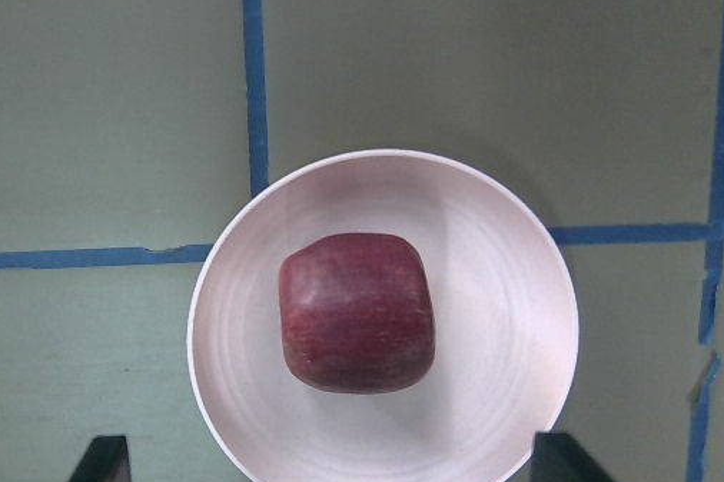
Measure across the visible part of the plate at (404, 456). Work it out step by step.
Actual span ≈ 19.7 cm
Opposite edges: (188, 337), (577, 337)
Span in pixels = 577 - 188 = 389 px
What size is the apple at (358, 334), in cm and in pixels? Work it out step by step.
Actual span ≈ 7.1 cm
Opposite edges: (351, 234), (362, 392)
Span in pixels = √((362 - 351)² + (392 - 234)²) = 158 px
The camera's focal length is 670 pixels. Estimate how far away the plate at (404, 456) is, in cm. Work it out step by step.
Distance = focal length · actual span / span in pixels = 670 · 19.7 / 389 = 33.9 cm
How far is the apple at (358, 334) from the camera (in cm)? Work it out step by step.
Distance = focal length · actual span / span in pixels = 670 · 7.1 / 158 = 30.1 cm
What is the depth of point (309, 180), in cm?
32.9
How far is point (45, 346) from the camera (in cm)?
37.1
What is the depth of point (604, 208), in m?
0.351
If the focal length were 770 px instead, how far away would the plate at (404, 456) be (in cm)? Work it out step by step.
Distance = focal length · actual span / span in pixels = 770 · 19.7 / 389 = 39.0 cm
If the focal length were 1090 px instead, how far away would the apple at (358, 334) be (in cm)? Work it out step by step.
Distance = focal length · actual span / span in pixels = 1090 · 7.1 / 158 = 49.0 cm
